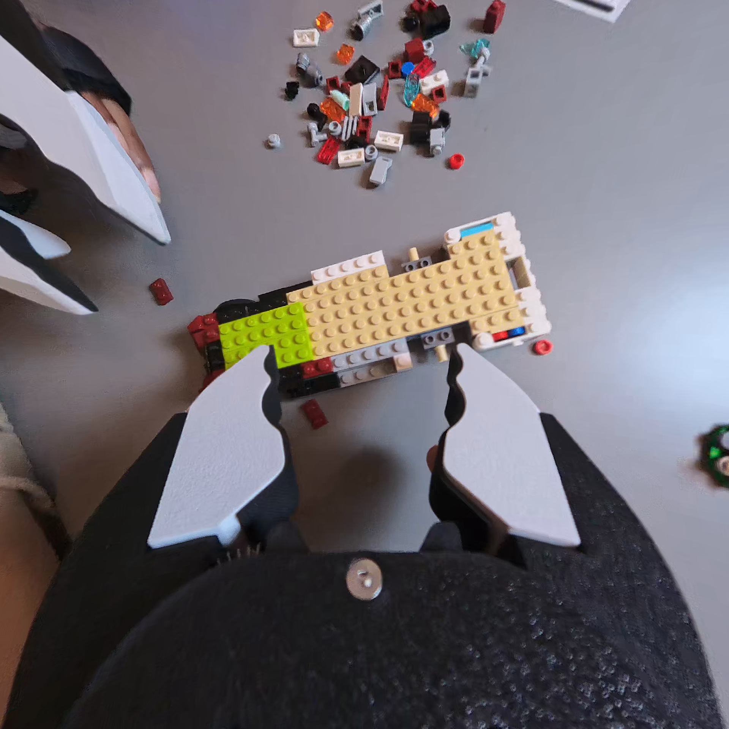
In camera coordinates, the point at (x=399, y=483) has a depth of 16.5 centimetres.
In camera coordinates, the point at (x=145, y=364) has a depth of 19.9 centimetres.
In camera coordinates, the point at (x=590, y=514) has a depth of 6.3 centimetres.
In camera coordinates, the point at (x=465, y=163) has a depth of 17.9 centimetres.
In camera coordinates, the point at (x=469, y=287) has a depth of 15.2 centimetres.
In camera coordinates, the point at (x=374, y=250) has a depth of 18.2 centimetres.
